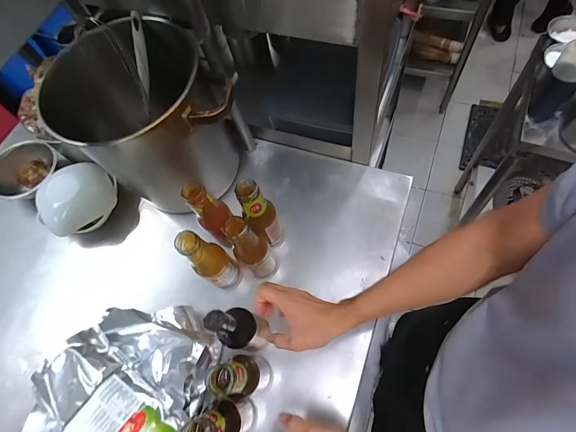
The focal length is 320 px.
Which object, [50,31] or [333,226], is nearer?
[333,226]

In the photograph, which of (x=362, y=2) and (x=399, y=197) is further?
(x=399, y=197)

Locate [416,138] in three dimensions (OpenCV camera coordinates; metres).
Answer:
(0.718, -0.429, 1.764)

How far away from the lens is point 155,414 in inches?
17.85

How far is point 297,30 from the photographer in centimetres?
48.6

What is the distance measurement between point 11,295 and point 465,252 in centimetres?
83.3

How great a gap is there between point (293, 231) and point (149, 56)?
423 millimetres

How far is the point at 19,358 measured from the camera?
0.615 metres

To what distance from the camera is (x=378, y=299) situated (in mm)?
445

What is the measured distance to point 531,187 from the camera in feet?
3.855

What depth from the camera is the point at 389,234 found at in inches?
25.14

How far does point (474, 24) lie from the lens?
138.8 centimetres

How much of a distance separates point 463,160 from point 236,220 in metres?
1.508

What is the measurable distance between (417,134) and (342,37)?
145.6 cm

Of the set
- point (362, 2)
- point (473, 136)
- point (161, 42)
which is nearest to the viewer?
point (362, 2)

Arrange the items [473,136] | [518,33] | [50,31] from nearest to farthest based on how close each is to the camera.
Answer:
[50,31] < [473,136] < [518,33]

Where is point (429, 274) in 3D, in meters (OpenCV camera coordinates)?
(0.192, 0.080, 0.422)

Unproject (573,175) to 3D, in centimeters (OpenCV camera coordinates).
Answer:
(27.1, -3.8, 29.2)

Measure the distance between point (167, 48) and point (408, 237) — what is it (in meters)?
1.326

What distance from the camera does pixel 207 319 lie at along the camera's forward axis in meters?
0.396

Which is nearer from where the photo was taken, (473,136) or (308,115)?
(308,115)

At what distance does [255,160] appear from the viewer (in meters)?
0.752

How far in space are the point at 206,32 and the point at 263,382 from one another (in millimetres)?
568
